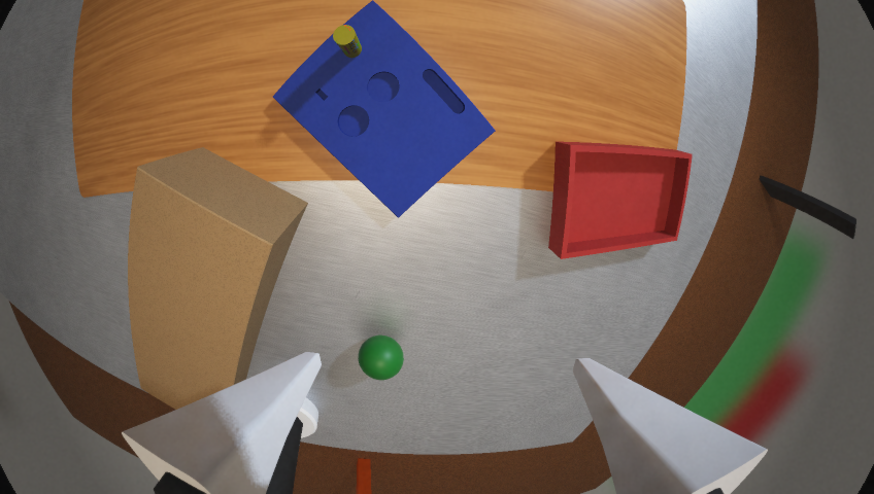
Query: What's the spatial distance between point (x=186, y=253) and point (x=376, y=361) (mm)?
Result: 173 millimeters
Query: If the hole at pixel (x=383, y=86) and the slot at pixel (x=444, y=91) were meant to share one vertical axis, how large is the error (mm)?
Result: 42 millimeters
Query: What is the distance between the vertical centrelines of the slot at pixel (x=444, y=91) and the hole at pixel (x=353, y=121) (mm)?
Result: 66 millimeters
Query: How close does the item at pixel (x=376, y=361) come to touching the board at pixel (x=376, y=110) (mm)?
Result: 111 millimeters
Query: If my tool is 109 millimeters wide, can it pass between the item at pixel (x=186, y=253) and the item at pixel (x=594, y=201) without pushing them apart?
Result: Yes
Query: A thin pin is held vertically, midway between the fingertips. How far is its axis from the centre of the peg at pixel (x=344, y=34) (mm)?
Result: 123 millimeters
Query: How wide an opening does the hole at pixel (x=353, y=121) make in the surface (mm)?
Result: 22 millimeters
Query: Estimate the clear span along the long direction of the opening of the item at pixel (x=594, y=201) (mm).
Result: 151 millimeters
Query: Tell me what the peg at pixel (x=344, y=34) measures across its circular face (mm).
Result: 13 millimeters
